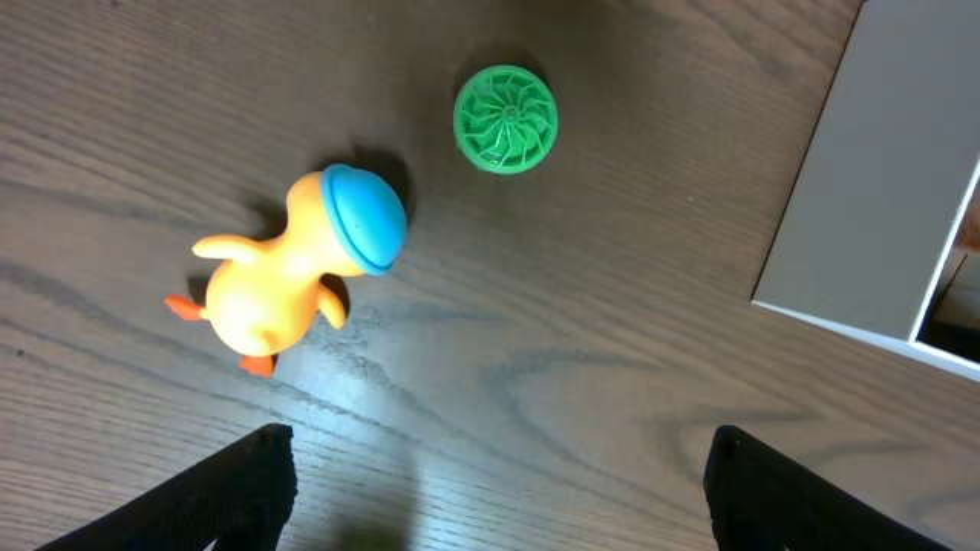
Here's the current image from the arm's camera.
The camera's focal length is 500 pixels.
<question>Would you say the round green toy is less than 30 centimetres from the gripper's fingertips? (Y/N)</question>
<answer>Y</answer>
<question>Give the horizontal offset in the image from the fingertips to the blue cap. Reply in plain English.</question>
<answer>Close to 6 centimetres left.</answer>
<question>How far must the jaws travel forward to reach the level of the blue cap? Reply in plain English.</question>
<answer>Around 14 centimetres to go.</answer>
